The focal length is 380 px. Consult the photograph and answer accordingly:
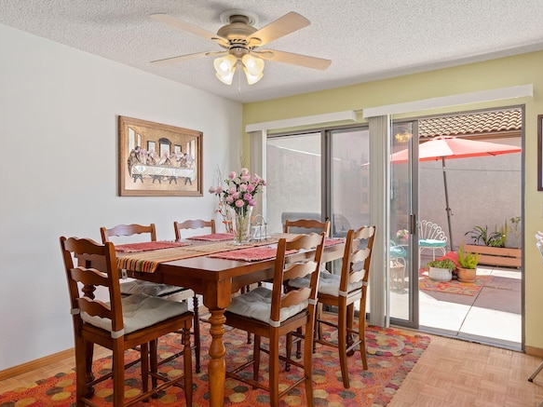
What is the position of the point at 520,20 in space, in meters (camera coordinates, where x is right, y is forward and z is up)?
(1.52, 2.37, 1.12)

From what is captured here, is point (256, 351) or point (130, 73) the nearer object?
point (256, 351)

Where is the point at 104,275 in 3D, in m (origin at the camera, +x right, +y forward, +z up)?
(-0.78, 1.76, -0.33)

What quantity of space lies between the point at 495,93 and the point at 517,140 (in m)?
4.72

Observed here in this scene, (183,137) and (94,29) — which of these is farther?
(183,137)

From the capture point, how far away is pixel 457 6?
2197 mm

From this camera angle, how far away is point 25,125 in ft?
8.36

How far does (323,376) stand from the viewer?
250 cm

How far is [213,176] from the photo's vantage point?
4.09 m

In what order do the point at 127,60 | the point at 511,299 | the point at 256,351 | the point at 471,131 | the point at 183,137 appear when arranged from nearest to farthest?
the point at 256,351 < the point at 127,60 < the point at 183,137 < the point at 511,299 < the point at 471,131

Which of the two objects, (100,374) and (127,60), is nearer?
(100,374)

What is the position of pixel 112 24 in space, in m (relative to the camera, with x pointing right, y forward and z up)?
(-1.01, 2.41, 1.14)

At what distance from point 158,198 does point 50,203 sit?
0.97 metres

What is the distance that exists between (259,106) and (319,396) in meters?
3.12

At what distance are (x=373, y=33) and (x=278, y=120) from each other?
1.73 meters

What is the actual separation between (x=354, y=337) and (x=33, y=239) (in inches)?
99.7

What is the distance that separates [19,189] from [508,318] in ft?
14.4

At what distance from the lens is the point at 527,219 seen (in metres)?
2.94

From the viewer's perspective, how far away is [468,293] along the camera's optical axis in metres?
4.76

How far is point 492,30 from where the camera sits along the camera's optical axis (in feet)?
8.24

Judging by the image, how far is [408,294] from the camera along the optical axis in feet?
11.6

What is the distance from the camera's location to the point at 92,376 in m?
2.10

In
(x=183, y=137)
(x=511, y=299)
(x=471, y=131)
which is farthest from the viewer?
(x=471, y=131)
